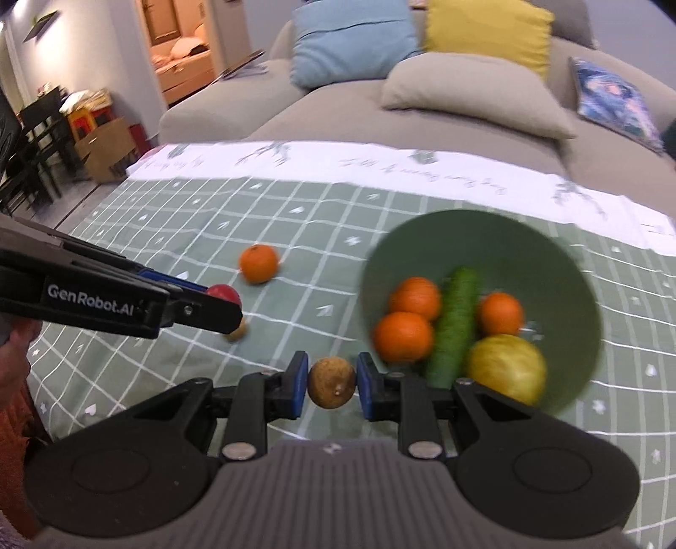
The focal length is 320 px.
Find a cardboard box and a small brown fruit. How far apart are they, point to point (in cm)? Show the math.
Cardboard box: pixel (106, 151), depth ≈ 144.6 cm
Small brown fruit: pixel (332, 380), depth ≈ 13.4 cm
Offset in the image plane ≈ 163.3 cm
Depth offset = 144.6 - 13.4 = 131.2 cm
Distance = √(offset in the image plane² + depth offset²) = √(163.3² + 131.2²) = 209.5 cm
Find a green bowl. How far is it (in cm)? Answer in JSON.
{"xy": [515, 260], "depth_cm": 26.7}
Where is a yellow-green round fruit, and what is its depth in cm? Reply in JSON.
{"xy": [508, 365], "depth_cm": 18.8}
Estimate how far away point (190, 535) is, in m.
0.032
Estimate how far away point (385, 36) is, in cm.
77.9
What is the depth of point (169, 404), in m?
0.073
